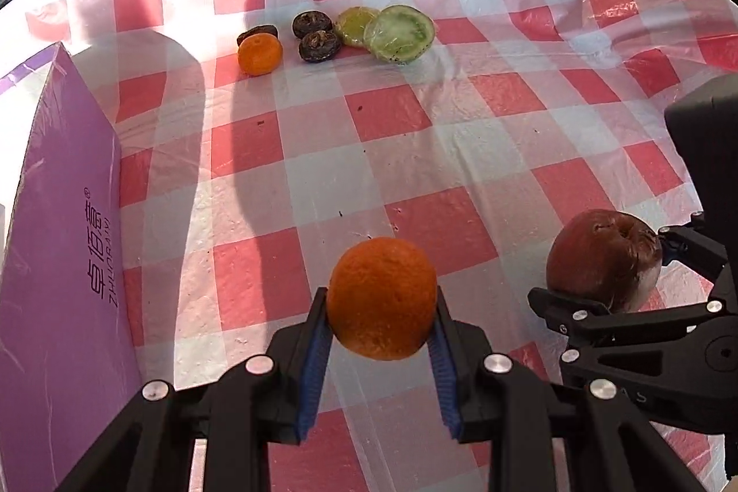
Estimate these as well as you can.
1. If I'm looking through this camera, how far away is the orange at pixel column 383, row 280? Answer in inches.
I'd estimate 3.7 inches.
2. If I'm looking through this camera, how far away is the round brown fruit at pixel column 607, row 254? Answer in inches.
I'd estimate 5.5 inches.
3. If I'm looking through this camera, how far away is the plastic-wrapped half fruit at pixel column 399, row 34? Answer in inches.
I'd estimate 11.1 inches.
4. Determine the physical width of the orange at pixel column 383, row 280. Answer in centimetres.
roughly 3.1 centimetres
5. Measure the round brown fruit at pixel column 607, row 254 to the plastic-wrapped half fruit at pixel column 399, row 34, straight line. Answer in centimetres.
About 24.2 centimetres apart.
